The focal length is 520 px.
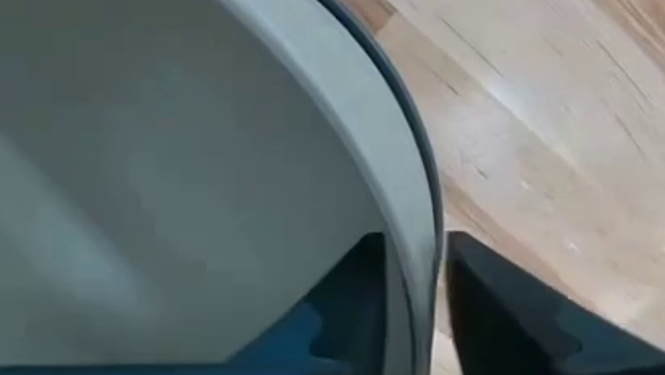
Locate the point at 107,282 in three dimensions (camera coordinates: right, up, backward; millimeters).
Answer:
(-70, -29, -171)

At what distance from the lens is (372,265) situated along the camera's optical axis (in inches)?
3.48

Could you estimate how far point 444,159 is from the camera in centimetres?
19.8

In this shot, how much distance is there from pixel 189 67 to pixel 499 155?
117mm

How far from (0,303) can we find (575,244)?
0.652 ft

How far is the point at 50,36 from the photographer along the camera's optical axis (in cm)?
13.4

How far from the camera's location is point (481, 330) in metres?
0.08

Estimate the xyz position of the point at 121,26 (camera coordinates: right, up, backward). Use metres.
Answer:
(-0.051, 0.039, -0.130)

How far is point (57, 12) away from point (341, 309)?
0.10 m

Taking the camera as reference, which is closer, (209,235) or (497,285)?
(497,285)

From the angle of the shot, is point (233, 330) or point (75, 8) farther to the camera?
point (233, 330)

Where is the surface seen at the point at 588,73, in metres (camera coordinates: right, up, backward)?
(0.091, 0.040, -0.179)

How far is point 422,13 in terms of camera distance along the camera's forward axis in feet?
0.59

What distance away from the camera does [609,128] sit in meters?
0.18

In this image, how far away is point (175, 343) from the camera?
0.17 meters

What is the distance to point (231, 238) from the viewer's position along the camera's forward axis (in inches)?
6.41

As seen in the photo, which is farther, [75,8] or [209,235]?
[209,235]

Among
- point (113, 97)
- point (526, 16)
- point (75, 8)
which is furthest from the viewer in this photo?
point (526, 16)

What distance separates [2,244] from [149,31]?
8.2 centimetres

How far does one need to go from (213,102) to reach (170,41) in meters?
0.02

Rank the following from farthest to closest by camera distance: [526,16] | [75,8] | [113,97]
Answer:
[526,16], [113,97], [75,8]

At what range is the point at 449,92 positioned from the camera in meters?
0.19

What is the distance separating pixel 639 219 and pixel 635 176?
18 millimetres
